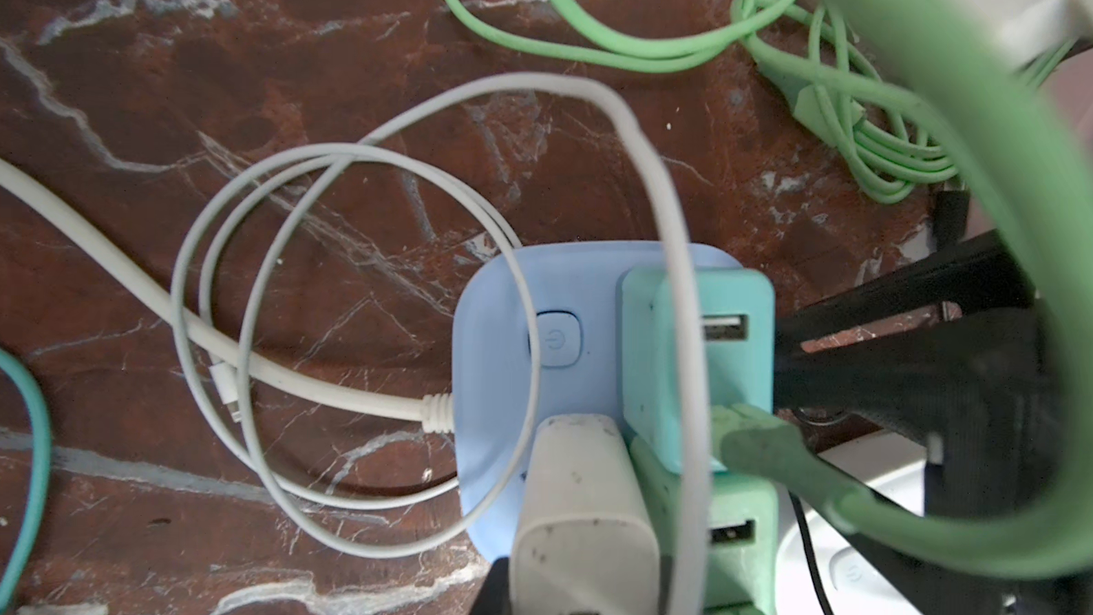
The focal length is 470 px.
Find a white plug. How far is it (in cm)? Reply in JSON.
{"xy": [583, 568], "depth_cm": 7.9}
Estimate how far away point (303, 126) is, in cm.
15.0
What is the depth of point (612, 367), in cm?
13.7
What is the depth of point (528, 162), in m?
0.162
